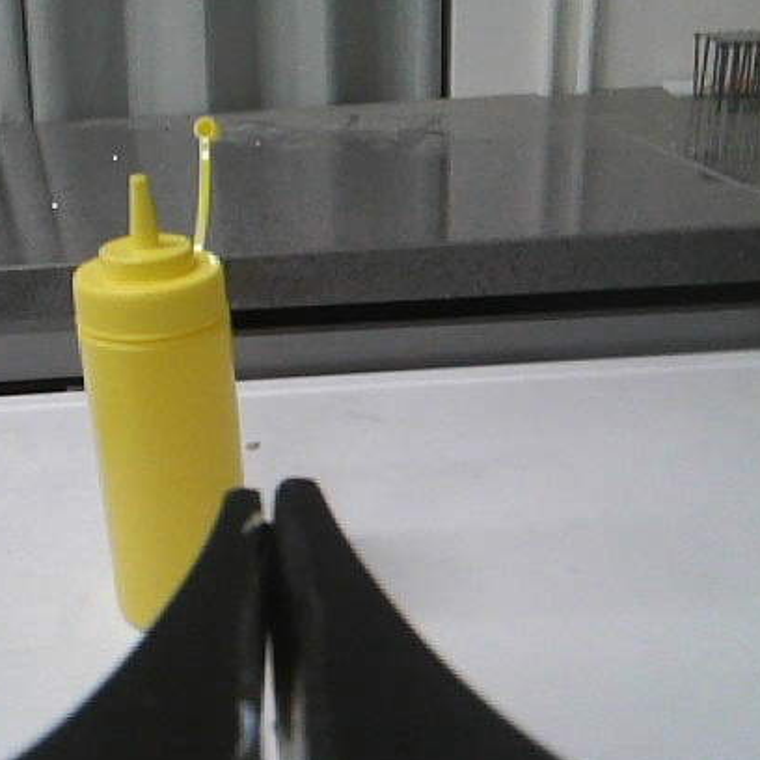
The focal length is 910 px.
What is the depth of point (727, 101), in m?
1.04
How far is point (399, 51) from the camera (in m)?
1.21
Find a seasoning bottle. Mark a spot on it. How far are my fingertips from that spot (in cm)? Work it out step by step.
Where the fingertips would meet: at (293, 554), depth ≈ 11.7 cm
Seasoning bottle: at (161, 408), depth ≈ 36.2 cm
Forward = object depth - fingertip depth = 36.2 - 11.7 = 24.5 cm
Right of the fingertips ≈ -4.6 cm
Down from the fingertips ≈ 1.0 cm
Distance = sqrt(forward^2 + right^2 + down^2) = sqrt(24.5^2 + (-4.6)^2 + 1.0^2) = 24.9 cm
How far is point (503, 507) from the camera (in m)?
0.48
